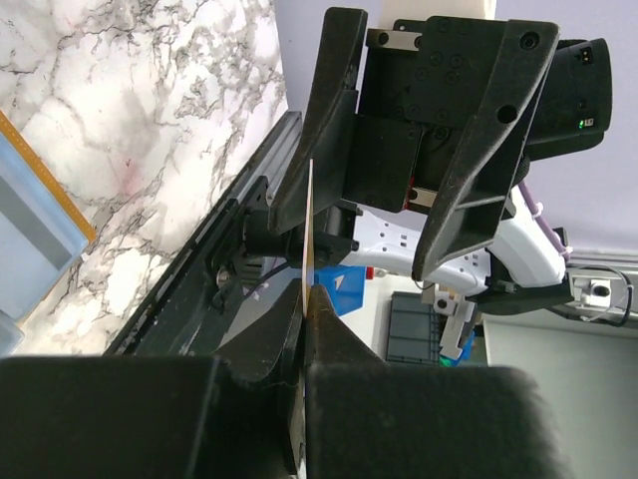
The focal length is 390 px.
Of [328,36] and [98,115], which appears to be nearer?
[328,36]

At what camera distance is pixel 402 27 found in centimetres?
20.3

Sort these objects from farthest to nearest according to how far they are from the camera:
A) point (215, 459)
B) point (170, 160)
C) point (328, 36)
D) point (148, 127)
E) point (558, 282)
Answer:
point (558, 282)
point (170, 160)
point (148, 127)
point (328, 36)
point (215, 459)

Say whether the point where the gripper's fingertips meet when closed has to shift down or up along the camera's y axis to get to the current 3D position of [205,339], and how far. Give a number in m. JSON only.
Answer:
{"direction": "down", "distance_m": 0.090}

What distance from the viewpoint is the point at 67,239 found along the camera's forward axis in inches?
9.66

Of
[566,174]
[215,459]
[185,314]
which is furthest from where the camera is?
[566,174]

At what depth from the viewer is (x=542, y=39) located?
15.9cm

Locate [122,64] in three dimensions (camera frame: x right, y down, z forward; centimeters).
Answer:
(-15.2, -13.7, 29.5)

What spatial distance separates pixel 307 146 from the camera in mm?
174

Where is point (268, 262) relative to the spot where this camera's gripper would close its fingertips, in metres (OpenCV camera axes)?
(-0.073, 0.009, 0.440)

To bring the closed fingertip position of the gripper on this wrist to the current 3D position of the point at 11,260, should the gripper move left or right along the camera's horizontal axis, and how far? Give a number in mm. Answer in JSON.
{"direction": "left", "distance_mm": 164}

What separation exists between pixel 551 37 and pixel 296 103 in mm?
603

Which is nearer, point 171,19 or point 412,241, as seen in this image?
point 171,19

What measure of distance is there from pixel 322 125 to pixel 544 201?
718 mm

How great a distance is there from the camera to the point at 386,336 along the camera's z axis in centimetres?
274.8

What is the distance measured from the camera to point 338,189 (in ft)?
0.714

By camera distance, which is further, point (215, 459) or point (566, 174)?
point (566, 174)

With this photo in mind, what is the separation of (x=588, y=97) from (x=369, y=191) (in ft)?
0.439

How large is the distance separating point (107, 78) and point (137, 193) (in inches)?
3.48

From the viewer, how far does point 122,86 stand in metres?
0.296

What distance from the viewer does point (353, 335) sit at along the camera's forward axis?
0.092 m

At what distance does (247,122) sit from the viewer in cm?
52.9

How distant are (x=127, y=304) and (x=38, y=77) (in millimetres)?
174

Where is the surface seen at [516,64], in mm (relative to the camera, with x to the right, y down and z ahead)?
(82, -75, 162)

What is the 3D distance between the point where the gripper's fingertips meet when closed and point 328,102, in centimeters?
9.3

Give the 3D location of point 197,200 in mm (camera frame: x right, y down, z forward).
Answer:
(-132, -47, 417)

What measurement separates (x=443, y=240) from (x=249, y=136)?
0.432 metres
